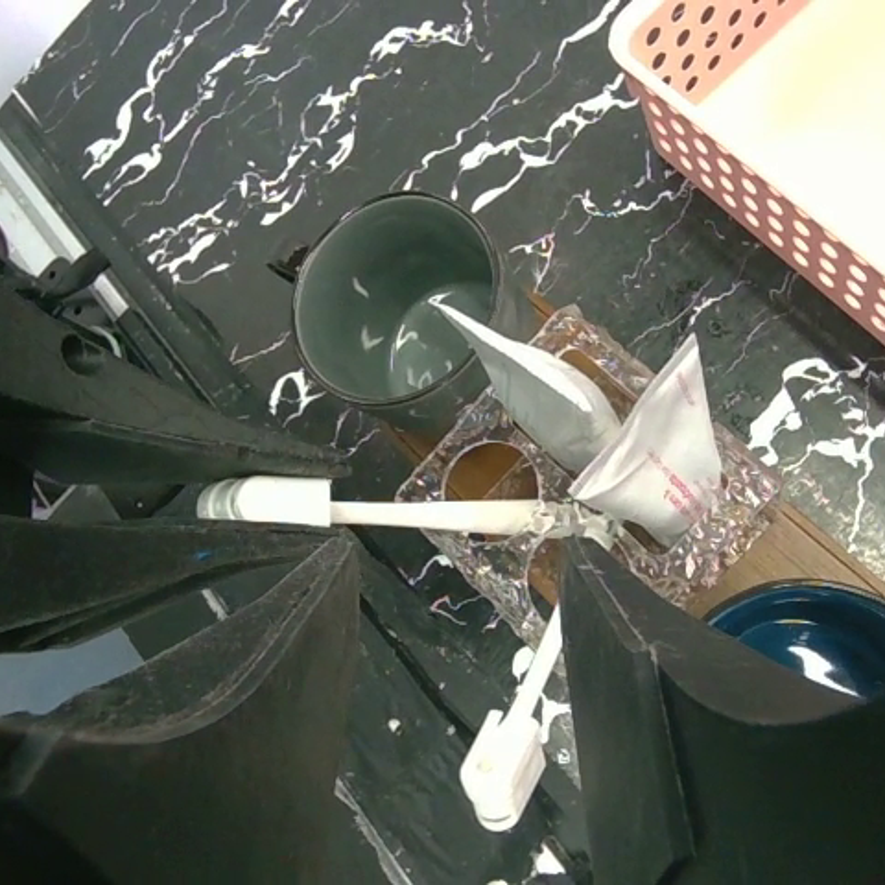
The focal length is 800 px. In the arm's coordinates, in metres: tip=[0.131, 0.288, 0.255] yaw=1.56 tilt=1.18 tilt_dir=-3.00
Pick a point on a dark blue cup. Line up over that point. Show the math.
Dark blue cup: at (817, 625)
Going straight down, the gripper lands at: (628, 623)
Offset right in the image: about 0.075 m
Offset up in the image: about -0.009 m
Image right, in the arm's axes = (cos(yaw), sin(yaw)) = (cos(1.56), sin(1.56)) = (0.011, 1.000)
Image up, in the arm's axes = (-sin(yaw), cos(yaw)) = (-1.000, 0.011)
Move = offset right * image right + offset up * image up = 0.075 * (0.011, 1.000) + (-0.009) * (-1.000, 0.011) = (0.010, 0.075) m
Target = tip + move = (0.131, 0.288) + (0.010, 0.075) = (0.141, 0.363) m
Distance to move = sqrt(0.010^2 + 0.075^2) = 0.076 m
Lined up before the move (within 0.02 m)? 0.076 >= 0.02, so no
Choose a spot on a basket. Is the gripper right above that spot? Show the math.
Basket: at (850, 115)
Going straight down, the gripper lands at: (628, 623)
Offset right in the image: about 0.124 m
Offset up in the image: about 0.232 m
Image right, in the arm's axes = (cos(yaw), sin(yaw)) = (cos(1.56), sin(1.56)) = (0.011, 1.000)
Image up, in the arm's axes = (-sin(yaw), cos(yaw)) = (-1.000, 0.011)
Move = offset right * image right + offset up * image up = 0.124 * (0.011, 1.000) + 0.232 * (-1.000, 0.011) = (-0.231, 0.127) m
Target = tip + move = (0.131, 0.288) + (-0.231, 0.127) = (-0.100, 0.415) m
Distance to move = sqrt((-0.231)^2 + 0.127^2) = 0.264 m
Lined up (within 0.02 m)? 0.264 >= 0.02, so no
